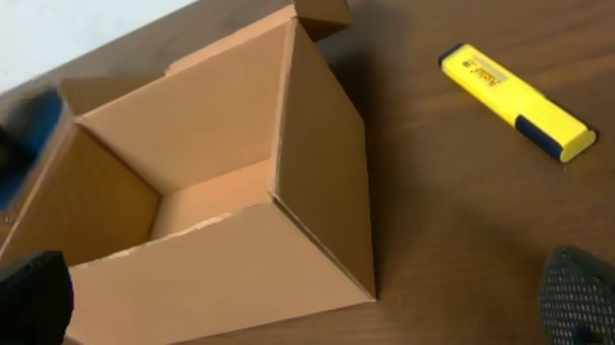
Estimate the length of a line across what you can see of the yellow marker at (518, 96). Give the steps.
True size ≈ 2.3 cm
Opposite edges: (504, 117), (526, 85)
Apparent size = sqrt((526 - 504)^2 + (117 - 85)^2) = 39 px
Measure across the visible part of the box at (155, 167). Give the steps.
True size ≈ 22.1 cm
Opposite edges: (26, 195), (363, 124)
Apparent size = sqrt((363 - 26)^2 + (195 - 124)^2) = 344 px
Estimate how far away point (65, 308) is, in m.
0.096
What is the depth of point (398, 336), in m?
0.238
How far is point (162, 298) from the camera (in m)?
0.255
